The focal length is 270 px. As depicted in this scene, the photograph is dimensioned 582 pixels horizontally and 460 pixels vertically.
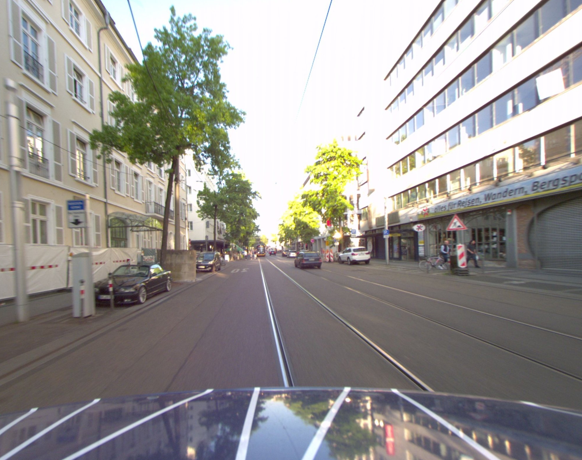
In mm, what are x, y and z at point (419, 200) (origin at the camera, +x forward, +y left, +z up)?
(24941, -10787, 2390)

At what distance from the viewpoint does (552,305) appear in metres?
7.82

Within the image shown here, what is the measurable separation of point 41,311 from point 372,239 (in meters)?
34.1

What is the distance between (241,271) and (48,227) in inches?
522

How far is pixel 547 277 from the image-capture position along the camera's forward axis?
520 inches

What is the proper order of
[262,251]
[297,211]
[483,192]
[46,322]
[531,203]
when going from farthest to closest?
[262,251] → [297,211] → [483,192] → [531,203] → [46,322]

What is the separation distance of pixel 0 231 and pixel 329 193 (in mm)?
28779

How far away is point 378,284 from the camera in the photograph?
12281mm

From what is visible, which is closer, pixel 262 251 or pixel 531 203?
pixel 531 203

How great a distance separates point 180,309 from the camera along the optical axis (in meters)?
7.79

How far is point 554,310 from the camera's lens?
7330 mm

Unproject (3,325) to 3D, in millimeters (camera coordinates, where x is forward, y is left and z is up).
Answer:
(5755, 7364, -2409)

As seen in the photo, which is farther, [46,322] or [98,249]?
[98,249]

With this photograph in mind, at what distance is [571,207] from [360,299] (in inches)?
483

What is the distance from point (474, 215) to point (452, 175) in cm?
351

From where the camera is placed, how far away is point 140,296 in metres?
8.10

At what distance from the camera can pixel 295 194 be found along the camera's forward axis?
178 feet

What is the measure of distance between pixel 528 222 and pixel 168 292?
61.0ft

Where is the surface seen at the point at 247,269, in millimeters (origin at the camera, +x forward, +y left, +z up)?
(23318, 4053, -3582)

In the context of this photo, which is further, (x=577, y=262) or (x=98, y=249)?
(x=577, y=262)

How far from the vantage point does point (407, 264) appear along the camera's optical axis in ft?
79.3

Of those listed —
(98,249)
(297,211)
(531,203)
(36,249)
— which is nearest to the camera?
(36,249)

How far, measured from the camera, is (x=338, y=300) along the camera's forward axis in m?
8.51
